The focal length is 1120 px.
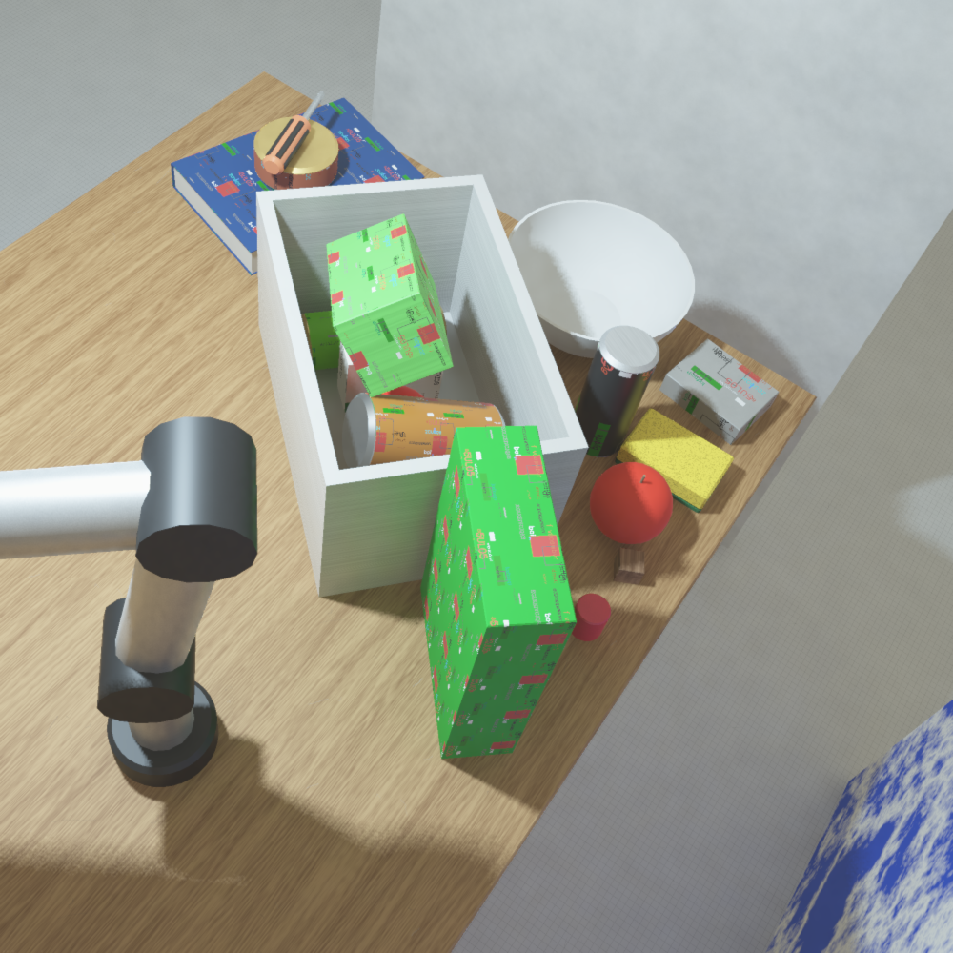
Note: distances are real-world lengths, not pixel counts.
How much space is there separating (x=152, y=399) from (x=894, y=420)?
141.4cm

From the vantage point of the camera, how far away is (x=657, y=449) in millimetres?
1039

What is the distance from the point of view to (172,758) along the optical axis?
80.8 cm

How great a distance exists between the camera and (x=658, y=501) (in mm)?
963

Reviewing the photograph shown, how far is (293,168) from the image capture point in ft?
3.666

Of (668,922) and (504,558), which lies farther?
(668,922)

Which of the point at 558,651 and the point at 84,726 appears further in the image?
the point at 84,726

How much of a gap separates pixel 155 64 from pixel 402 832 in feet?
6.075

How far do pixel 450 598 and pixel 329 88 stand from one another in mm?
1716

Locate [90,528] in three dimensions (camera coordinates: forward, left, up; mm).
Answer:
(565, 194, -26)

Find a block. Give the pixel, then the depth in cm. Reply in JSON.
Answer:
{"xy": [629, 566], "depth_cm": 97.0}

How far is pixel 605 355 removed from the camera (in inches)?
37.55

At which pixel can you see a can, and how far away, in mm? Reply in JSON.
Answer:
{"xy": [407, 427], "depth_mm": 881}

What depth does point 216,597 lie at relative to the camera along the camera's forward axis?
0.921 metres

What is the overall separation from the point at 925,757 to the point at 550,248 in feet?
2.395

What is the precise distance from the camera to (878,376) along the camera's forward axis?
2.040m

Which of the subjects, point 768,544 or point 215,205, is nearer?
point 215,205

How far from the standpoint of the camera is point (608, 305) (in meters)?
1.164

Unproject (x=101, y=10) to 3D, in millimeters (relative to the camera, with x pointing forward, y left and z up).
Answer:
(2293, 765, 952)
